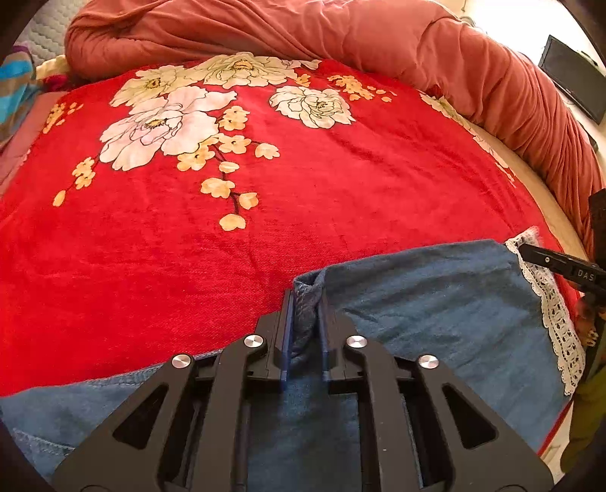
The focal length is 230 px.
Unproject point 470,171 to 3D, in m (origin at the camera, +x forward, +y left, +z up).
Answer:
(0.247, -0.230, 0.096)

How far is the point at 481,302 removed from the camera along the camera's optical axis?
0.133 m

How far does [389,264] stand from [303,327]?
65mm

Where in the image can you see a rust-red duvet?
[379, 42]

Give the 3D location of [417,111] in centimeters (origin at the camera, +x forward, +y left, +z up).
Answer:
(31.4, -19.4, 22.0)

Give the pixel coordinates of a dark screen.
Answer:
(572,76)

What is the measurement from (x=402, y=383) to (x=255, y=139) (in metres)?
0.204

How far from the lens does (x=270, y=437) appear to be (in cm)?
7.6

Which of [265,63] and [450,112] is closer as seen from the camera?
[265,63]

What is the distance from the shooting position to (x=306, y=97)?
0.838ft

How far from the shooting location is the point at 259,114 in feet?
0.703

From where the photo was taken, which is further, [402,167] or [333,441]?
[402,167]

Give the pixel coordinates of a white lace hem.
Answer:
[553, 314]

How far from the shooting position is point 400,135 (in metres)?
0.256

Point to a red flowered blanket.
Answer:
[265,212]

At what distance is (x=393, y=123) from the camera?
26.9 centimetres

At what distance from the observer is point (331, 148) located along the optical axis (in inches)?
8.14

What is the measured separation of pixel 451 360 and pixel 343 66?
18.45 inches

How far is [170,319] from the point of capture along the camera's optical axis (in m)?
0.102

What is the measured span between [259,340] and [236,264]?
2.27 inches

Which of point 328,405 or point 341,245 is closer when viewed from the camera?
point 328,405
